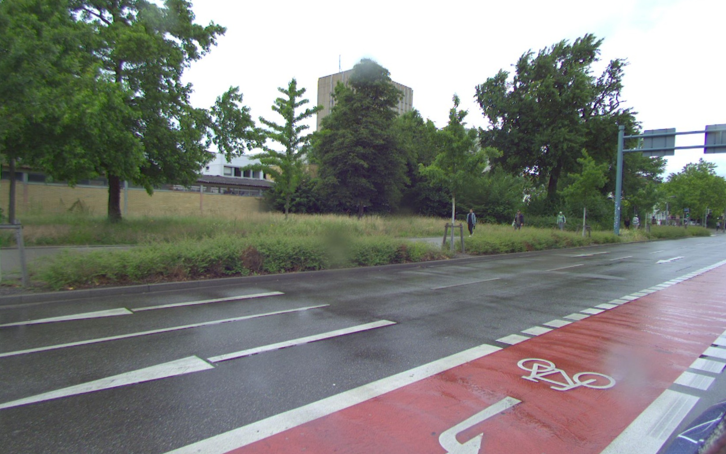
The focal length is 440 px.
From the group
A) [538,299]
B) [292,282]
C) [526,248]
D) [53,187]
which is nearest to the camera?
[538,299]

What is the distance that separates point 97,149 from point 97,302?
6.82m

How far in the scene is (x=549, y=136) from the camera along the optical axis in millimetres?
40249

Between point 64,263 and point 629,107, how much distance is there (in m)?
45.5

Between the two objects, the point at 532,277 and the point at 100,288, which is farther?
the point at 532,277

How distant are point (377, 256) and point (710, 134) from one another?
27.2 m

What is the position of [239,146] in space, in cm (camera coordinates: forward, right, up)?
(2175, -627, 391)

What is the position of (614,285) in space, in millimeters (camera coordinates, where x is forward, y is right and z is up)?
(10654, 5923, -1318)

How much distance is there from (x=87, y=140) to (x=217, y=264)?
6.23 m

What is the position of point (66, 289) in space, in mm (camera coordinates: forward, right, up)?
(7620, -5349, -1080)

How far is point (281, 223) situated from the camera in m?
20.5

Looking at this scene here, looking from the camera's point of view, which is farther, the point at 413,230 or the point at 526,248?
the point at 413,230

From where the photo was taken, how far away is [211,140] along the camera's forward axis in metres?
20.0

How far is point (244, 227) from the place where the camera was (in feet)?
60.4

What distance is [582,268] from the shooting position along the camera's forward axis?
1410 cm

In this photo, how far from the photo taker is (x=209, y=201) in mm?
31496

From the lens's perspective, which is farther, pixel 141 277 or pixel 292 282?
pixel 292 282

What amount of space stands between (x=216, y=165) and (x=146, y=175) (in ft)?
129

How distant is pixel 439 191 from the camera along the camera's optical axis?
135ft

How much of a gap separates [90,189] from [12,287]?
20.9 meters

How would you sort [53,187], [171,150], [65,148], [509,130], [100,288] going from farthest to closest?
1. [509,130]
2. [53,187]
3. [171,150]
4. [65,148]
5. [100,288]

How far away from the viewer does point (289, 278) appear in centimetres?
1058

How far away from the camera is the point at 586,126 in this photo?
42815 millimetres
